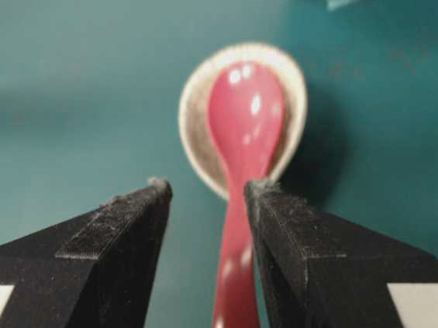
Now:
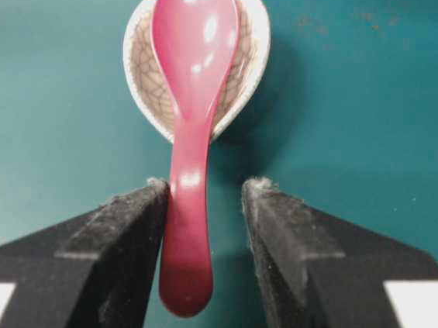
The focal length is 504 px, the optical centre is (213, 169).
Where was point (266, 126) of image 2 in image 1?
[313, 172]
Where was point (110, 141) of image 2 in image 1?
[178, 201]
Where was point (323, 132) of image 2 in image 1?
[367, 172]
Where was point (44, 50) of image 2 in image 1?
[114, 125]
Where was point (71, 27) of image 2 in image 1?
[135, 102]
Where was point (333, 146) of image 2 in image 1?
[377, 185]
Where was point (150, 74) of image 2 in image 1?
[205, 140]
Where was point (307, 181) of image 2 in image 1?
[356, 220]
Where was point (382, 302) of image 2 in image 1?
on the gripper
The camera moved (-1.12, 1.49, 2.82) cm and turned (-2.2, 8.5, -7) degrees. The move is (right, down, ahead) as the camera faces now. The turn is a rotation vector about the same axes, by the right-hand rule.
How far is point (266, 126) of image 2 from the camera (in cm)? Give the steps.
In image 1: (313, 172)
Lens distortion: small
Without the rotation = (313, 172) rotated by (2.2, -8.5, 7) degrees = (237, 160)
Parallax in y = 160 - 126 = 34 px
Pixels from centre = 160 - 169 = -9 px
Depth = (focal length * move down - pixels from centre * move ahead) / parallax = (504 * 1.49 - (-9) * 2.82) / 34 = (750.96 - (-25.38)) / 34 = 776.34 / 34 = 22.8 cm
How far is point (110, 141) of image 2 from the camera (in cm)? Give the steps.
In image 1: (178, 201)
Lens distortion: small
Without the rotation = (178, 201) rotated by (2.2, -8.5, 7) degrees = (99, 173)
Parallax in y = 173 - 141 = 32 px
Pixels from centre = 173 - 169 = 4 px
Depth = (focal length * move down - pixels from centre * move ahead) / parallax = (504 * 1.49 - 4 * 2.82) / 32 = (750.96 - 11.28) / 32 = 739.68 / 32 = 23.1 cm
